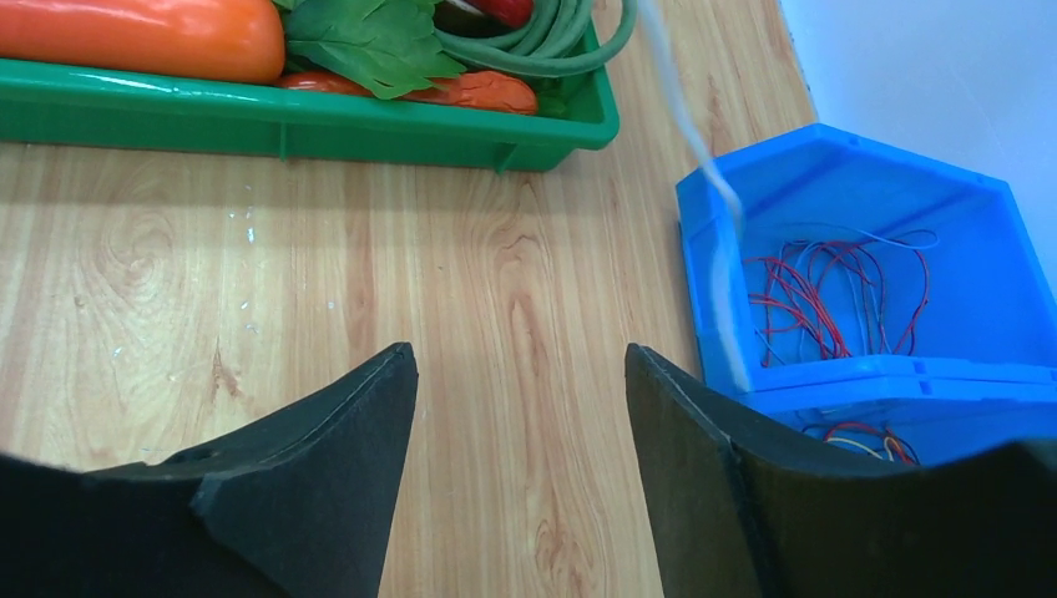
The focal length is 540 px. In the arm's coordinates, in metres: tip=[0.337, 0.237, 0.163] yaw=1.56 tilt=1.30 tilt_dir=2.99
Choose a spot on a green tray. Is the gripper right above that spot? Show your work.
Green tray: pixel (67, 105)
Going straight down, the gripper lands at: (384, 430)
Error right in the image ~ -0.152 m
Error up in the image ~ 0.118 m
Image right, in the arm's axes = (cos(yaw), sin(yaw)) = (cos(1.56), sin(1.56)) = (0.011, 1.000)
Image up, in the arm's axes = (-sin(yaw), cos(yaw)) = (-1.000, 0.011)
Move = error right * image right + error up * image up = -0.152 * (0.011, 1.000) + 0.118 * (-1.000, 0.011) = (-0.120, -0.151) m
Goal = tip + move = (0.337, 0.237) + (-0.120, -0.151) = (0.217, 0.086) m
Distance to move = sqrt((-0.120)**2 + (-0.151)**2) = 0.193 m
Lined up (within 0.02 m)? 0.193 >= 0.02, so no
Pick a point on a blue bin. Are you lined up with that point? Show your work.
Blue bin: pixel (824, 183)
Going straight down, the gripper lands at: (384, 430)
Error right in the image ~ 0.261 m
Error up in the image ~ 0.169 m
Image right, in the arm's axes = (cos(yaw), sin(yaw)) = (cos(1.56), sin(1.56)) = (0.011, 1.000)
Image up, in the arm's axes = (-sin(yaw), cos(yaw)) = (-1.000, 0.011)
Move = error right * image right + error up * image up = 0.261 * (0.011, 1.000) + 0.169 * (-1.000, 0.011) = (-0.166, 0.263) m
Goal = tip + move = (0.337, 0.237) + (-0.166, 0.263) = (0.171, 0.500) m
Distance to move = sqrt((-0.166)**2 + 0.263**2) = 0.311 m
Lined up (within 0.02 m)? 0.311 >= 0.02, so no
